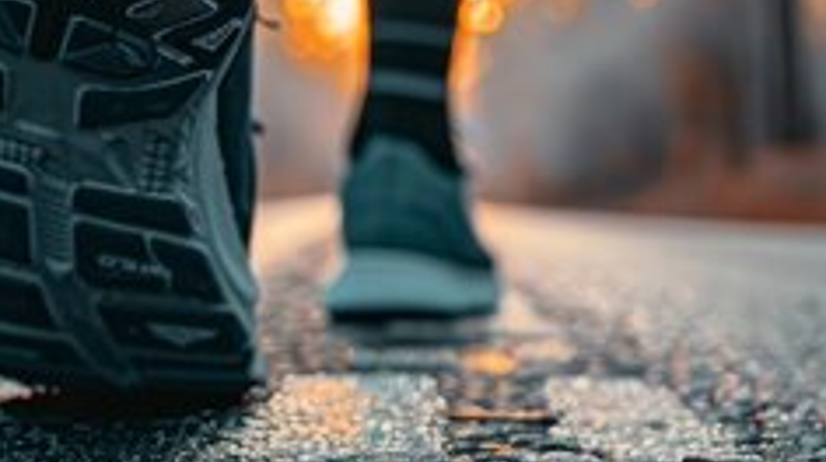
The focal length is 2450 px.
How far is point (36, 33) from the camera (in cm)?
100.8
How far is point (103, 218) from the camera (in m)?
1.025
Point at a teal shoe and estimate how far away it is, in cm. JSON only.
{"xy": [411, 239], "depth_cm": 143.6}
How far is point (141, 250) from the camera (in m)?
1.034
